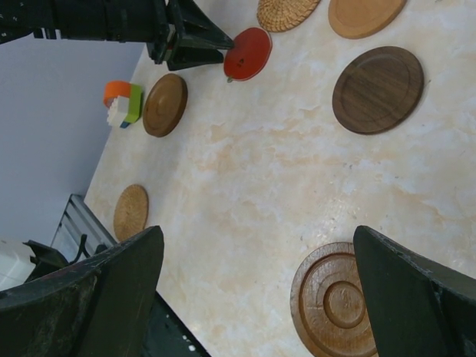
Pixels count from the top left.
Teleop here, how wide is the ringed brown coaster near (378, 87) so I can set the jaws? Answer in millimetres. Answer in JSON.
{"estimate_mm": 89}
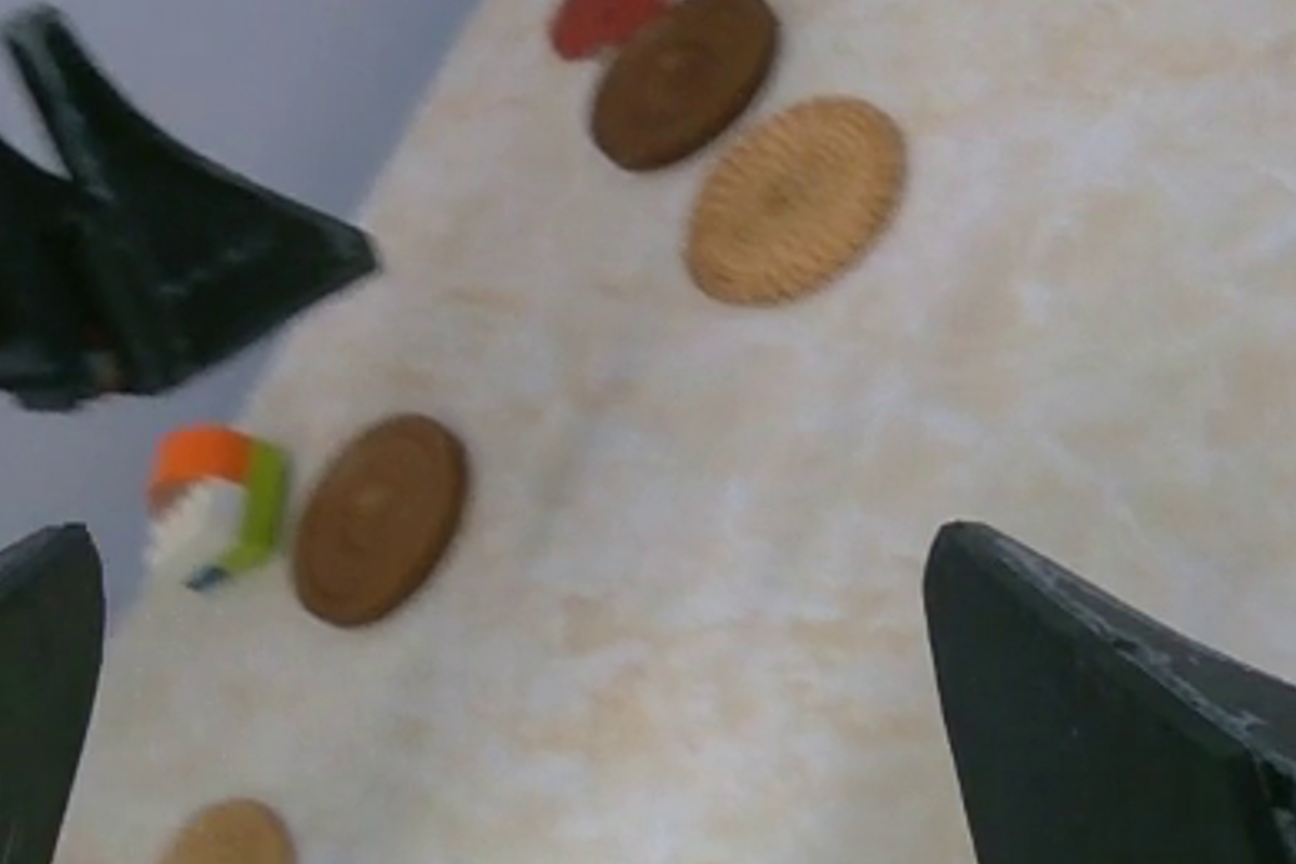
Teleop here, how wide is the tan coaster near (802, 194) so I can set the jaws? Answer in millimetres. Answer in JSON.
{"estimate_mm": 108}
